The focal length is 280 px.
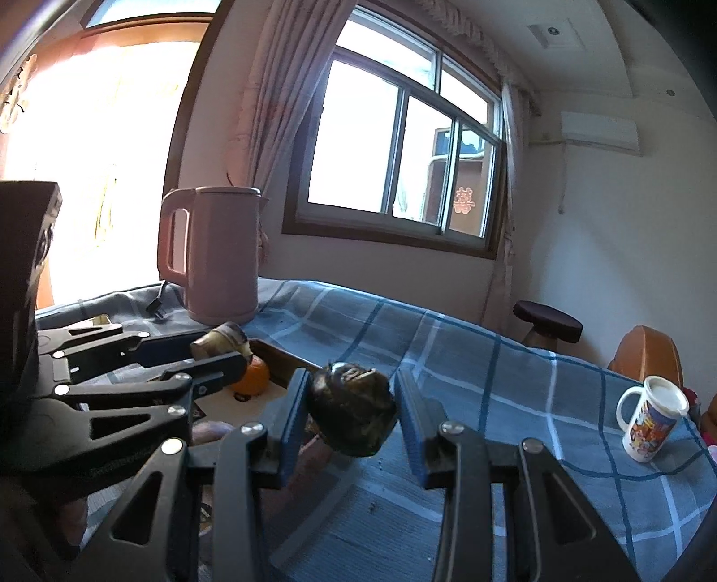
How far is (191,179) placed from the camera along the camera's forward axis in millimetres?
884

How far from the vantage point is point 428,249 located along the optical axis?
67.07 inches

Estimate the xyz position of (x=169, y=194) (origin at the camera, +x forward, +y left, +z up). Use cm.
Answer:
(35.4, 29.9, 18.6)

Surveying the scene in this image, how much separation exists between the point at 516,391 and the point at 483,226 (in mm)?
2158

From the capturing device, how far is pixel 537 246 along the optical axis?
6.743 ft

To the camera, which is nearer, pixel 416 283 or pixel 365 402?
pixel 365 402

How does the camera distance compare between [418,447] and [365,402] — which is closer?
[418,447]

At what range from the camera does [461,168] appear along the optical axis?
180.0 centimetres

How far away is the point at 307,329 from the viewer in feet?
1.45

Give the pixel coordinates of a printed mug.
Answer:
[649, 425]

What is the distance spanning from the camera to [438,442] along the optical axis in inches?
2.85

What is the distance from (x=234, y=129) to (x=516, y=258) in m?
2.51

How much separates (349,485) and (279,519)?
64 millimetres

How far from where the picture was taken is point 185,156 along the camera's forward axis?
2.738 ft

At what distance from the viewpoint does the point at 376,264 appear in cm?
152.0

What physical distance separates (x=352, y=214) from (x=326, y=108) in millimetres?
602

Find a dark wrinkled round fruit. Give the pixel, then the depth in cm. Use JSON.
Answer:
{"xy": [349, 407], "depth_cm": 10.0}

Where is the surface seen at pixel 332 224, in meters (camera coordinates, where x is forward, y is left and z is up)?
(1.301, 0.086, 0.398)
